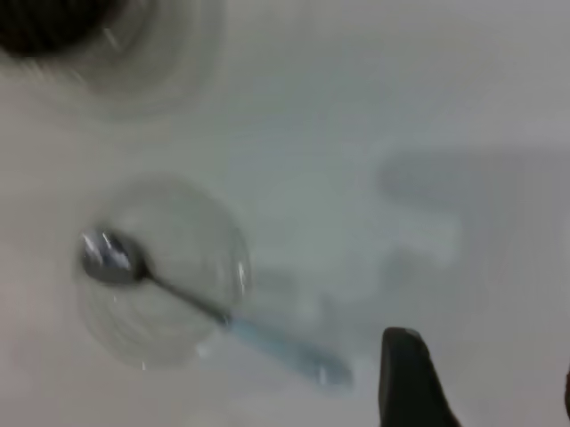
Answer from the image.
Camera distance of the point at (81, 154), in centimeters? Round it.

Roughly 28 cm.

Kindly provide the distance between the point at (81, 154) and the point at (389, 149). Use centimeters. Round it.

Roughly 16 cm.

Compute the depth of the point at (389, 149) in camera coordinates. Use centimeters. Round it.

Roughly 27 cm.

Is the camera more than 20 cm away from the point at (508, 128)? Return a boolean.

True

